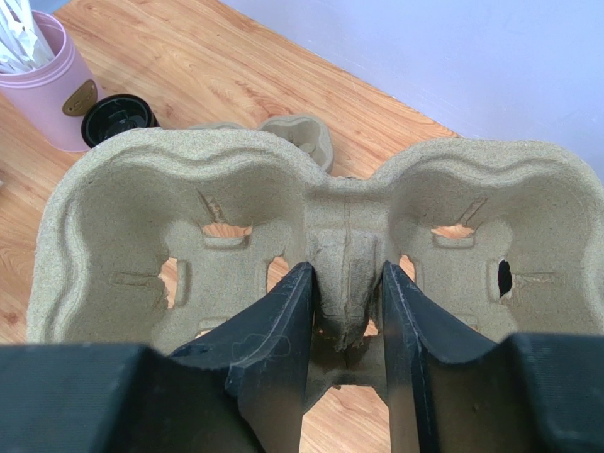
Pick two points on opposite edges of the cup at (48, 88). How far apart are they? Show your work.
Real size: about 10.6 cm
Endpoints: (23, 114), (81, 56)
Size in pixels = sqrt((81 - 23)^2 + (114 - 56)^2) = 82 px
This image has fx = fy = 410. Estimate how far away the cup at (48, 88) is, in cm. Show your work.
Depth = focal length * real size / size in pixels = 410 * 10.6 / 82 = 53.0 cm
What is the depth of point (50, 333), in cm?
13.5
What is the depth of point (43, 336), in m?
0.133
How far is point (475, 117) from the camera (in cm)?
63.1
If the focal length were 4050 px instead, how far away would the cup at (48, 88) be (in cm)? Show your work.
Depth = focal length * real size / size in pixels = 4050 * 10.6 / 82 = 523.5 cm
